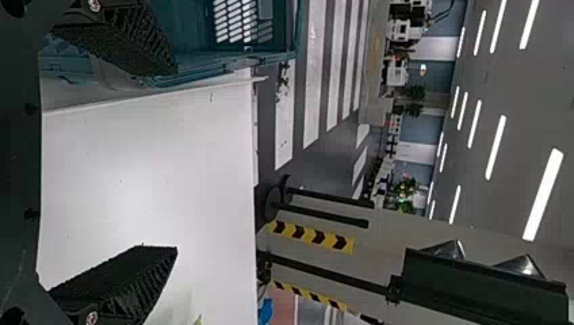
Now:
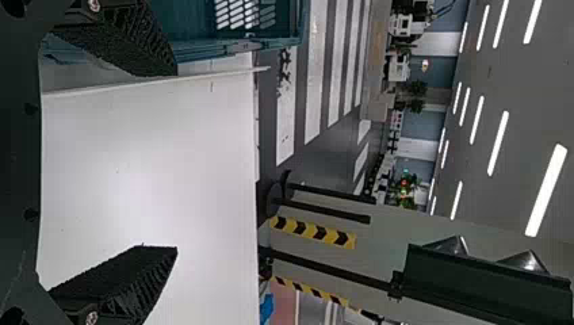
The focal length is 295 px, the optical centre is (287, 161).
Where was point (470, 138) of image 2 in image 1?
[468, 142]
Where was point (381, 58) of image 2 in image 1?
[379, 63]
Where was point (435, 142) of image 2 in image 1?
[433, 146]
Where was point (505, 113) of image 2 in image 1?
[502, 117]
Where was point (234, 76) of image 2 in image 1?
[234, 86]
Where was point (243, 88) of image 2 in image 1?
[241, 97]
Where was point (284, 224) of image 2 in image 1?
[283, 228]
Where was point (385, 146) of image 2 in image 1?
[383, 150]
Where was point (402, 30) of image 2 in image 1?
[400, 35]
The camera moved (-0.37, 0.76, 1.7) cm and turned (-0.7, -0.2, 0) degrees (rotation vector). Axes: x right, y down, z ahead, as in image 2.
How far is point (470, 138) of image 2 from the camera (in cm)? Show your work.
Same point in image 1: (468, 142)
Lens distortion: small
Corrected for the turn = (468, 142) rotated by (0.7, 0.2, 0) degrees = (470, 138)
Parallax in x = 470 - 470 = 0 px, too small to triangulate
Depth by eye ≈ 782.8 cm
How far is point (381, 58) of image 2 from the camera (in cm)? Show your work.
Same point in image 1: (379, 63)
Lens distortion: small
Corrected for the turn = (379, 63) rotated by (0.7, 0.2, 0) degrees = (381, 59)
Parallax in y = 59 - 58 = 1 px, too small to triangulate
Depth by eye ≈ 691.3 cm
